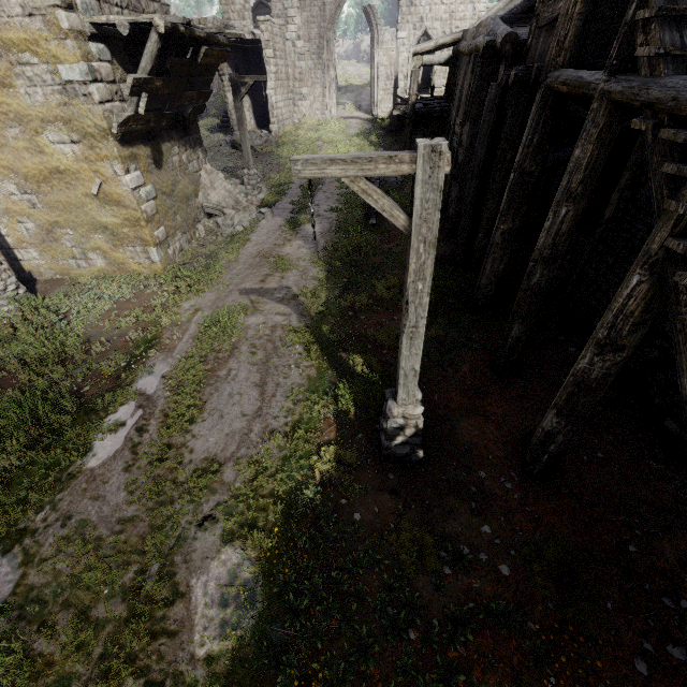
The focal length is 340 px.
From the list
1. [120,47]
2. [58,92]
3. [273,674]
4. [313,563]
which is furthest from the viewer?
[120,47]

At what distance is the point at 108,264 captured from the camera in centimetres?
1144

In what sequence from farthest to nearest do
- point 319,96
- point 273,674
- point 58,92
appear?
point 319,96
point 58,92
point 273,674

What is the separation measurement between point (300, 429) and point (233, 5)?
1309 inches

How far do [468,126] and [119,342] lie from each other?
1276cm

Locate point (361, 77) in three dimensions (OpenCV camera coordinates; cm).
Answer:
(230, -3444, 4453)

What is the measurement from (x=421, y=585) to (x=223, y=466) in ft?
11.7

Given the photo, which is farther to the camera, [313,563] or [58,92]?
[58,92]

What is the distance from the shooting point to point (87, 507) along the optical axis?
548 centimetres

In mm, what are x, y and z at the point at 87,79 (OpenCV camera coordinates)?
(-6259, -6443, 8398)

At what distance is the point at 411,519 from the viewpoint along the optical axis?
17.3 feet

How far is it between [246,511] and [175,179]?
38.7ft

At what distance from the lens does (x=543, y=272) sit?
233 inches

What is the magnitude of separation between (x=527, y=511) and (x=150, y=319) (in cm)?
975

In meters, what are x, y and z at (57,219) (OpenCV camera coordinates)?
(-8.81, -3.82, 10.58)

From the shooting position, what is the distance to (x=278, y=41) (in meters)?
24.6

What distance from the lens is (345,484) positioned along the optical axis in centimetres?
563

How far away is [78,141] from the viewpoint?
9.25 m

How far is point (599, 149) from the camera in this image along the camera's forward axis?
4668 millimetres

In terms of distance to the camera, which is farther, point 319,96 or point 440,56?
point 319,96

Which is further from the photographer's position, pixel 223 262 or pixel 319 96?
pixel 319 96

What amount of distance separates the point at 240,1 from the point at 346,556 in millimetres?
35278

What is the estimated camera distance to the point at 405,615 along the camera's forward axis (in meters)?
4.36
